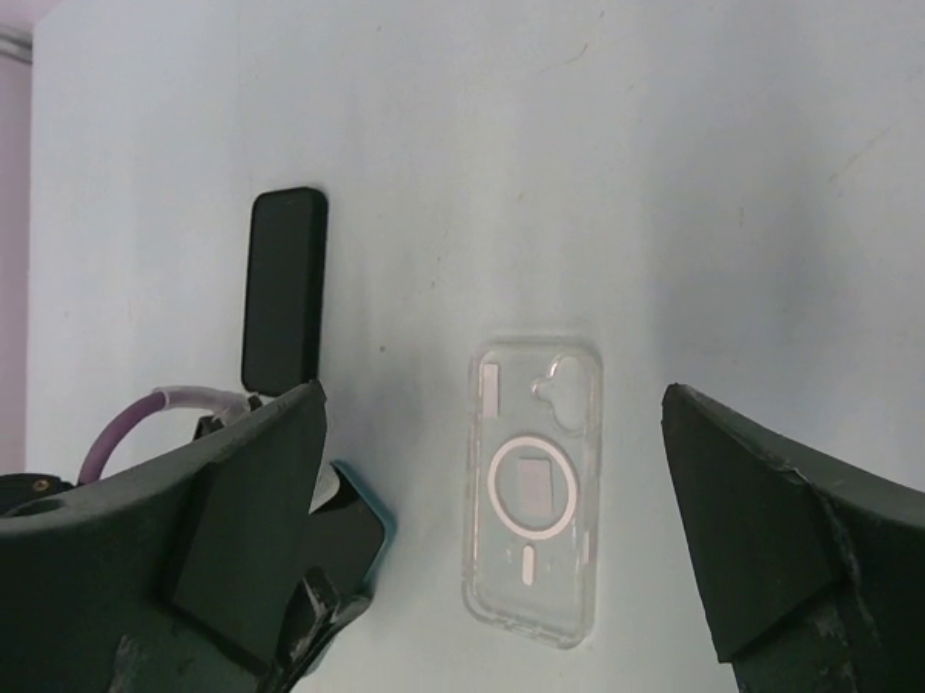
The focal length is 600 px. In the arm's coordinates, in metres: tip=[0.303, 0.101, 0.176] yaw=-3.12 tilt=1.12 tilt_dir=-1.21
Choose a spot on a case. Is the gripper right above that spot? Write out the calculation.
Case: at (533, 455)
Spot straight below the gripper: (690, 397)
Error right in the picture ≈ -0.086 m
Error up in the picture ≈ -0.030 m
Picture right, in the arm's axes = (cos(yaw), sin(yaw)) = (cos(-3.12), sin(-3.12)) = (-1.000, -0.022)
Picture up, in the arm's axes = (-sin(yaw), cos(yaw)) = (0.022, -1.000)
Move = error right × picture right + error up × picture up = -0.086 × (-1.000, -0.022) + (-0.030) × (0.022, -1.000) = (0.085, 0.032) m
Goal = tip + move = (0.303, 0.101) + (0.085, 0.032) = (0.388, 0.133) m
Distance to move = √(0.085² + 0.032²) = 0.091 m
Lined up (within 0.02 m)? 0.091 ≥ 0.02, so no
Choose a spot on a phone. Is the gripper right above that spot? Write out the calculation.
Phone: at (288, 228)
Spot straight below the gripper: (690, 397)
Error right in the picture ≈ -0.274 m
Error up in the picture ≈ 0.123 m
Picture right, in the arm's axes = (cos(yaw), sin(yaw)) = (cos(-3.12), sin(-3.12)) = (-1.000, -0.022)
Picture up, in the arm's axes = (-sin(yaw), cos(yaw)) = (0.022, -1.000)
Move = error right × picture right + error up × picture up = -0.274 × (-1.000, -0.022) + 0.123 × (0.022, -1.000) = (0.277, -0.117) m
Goal = tip + move = (0.303, 0.101) + (0.277, -0.117) = (0.580, -0.016) m
Distance to move = √(0.277² + (-0.117)²) = 0.301 m
Lined up (within 0.02 m)? 0.301 ≥ 0.02, so no
